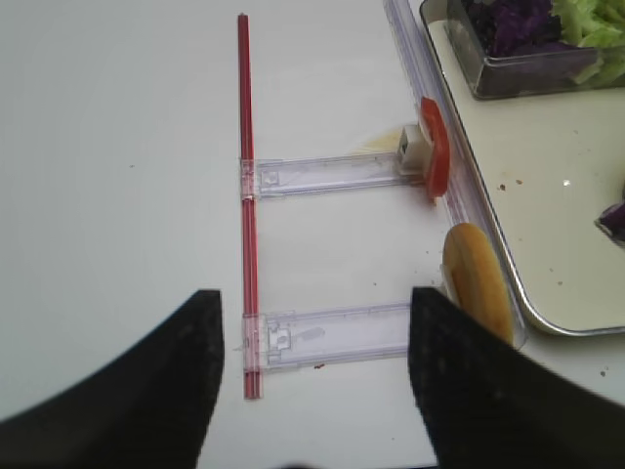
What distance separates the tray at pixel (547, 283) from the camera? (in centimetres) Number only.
32.6
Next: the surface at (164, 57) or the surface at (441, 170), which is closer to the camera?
surface at (441, 170)
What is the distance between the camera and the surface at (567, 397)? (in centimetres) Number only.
7.1
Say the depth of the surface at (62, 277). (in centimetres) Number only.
34.2
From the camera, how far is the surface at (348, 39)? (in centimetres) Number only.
48.0
